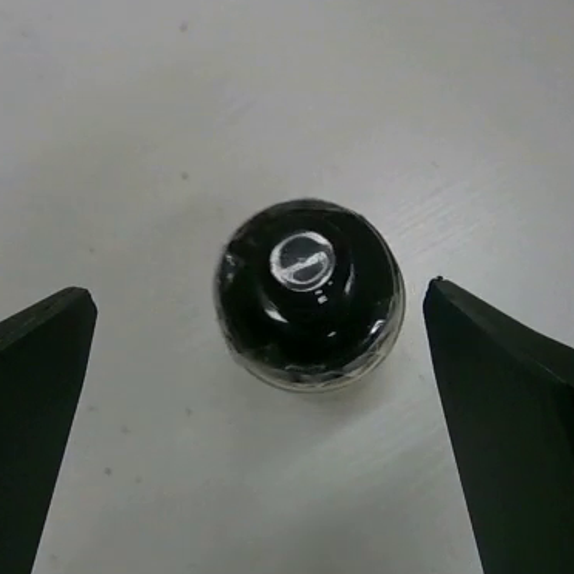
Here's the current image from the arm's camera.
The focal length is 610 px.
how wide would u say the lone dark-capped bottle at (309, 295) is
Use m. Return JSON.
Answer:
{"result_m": 0.060}
